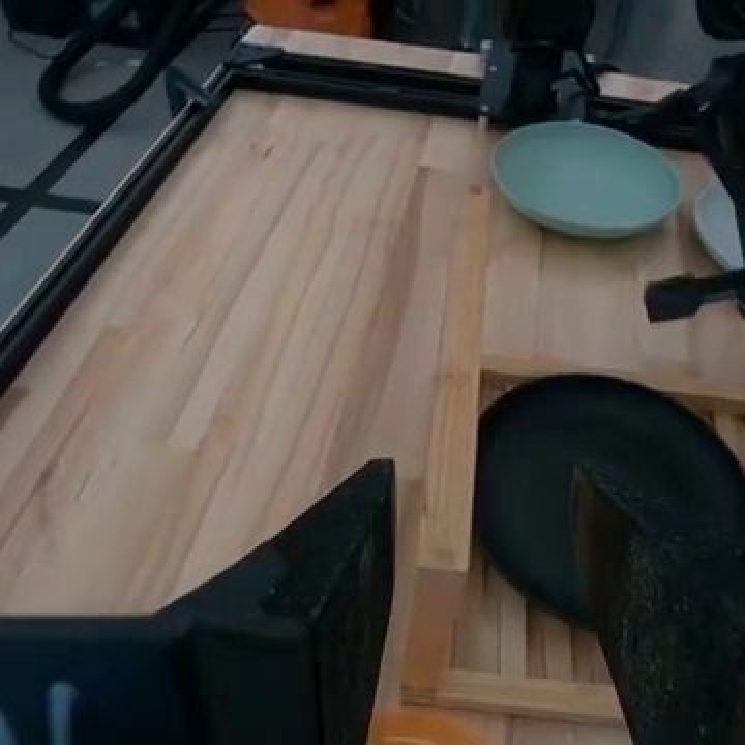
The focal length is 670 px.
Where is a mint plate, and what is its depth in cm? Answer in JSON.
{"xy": [582, 176], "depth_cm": 73.2}
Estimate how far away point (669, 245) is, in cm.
67.2
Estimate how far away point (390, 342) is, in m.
0.549
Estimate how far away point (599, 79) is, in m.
0.879
